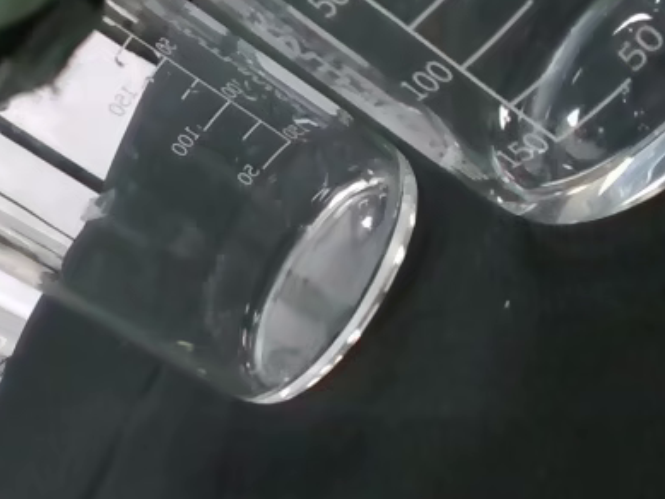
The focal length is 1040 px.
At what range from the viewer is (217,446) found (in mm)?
230

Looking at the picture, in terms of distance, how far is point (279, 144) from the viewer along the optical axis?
0.238m

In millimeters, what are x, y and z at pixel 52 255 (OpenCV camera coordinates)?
(-58, 1, 212)

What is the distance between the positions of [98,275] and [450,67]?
10.6 centimetres

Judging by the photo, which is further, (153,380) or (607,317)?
(153,380)

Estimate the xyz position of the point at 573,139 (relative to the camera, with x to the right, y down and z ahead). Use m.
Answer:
(0.032, -0.015, 0.146)

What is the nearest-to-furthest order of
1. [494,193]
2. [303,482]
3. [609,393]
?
[609,393] < [494,193] < [303,482]

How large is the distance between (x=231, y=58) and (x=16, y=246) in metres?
0.058

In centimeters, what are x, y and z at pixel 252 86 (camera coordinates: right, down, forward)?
(-1.7, -3.5, 22.3)

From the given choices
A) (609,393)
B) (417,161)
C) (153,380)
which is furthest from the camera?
(153,380)

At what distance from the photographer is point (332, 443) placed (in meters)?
0.188

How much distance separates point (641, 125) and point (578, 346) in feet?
0.100

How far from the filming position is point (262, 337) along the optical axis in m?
0.235

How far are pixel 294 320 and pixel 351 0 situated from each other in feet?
0.339

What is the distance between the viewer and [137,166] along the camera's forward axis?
0.740 ft

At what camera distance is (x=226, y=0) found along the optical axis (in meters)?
0.143

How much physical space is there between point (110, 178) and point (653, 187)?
4.60 inches

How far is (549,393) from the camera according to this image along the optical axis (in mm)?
146

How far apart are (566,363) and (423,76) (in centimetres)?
4.4

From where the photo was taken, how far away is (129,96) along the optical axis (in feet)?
0.733

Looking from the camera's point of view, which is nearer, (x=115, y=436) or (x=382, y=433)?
(x=382, y=433)

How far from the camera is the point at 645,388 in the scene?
131mm

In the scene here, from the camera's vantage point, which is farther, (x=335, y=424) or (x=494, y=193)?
(x=335, y=424)
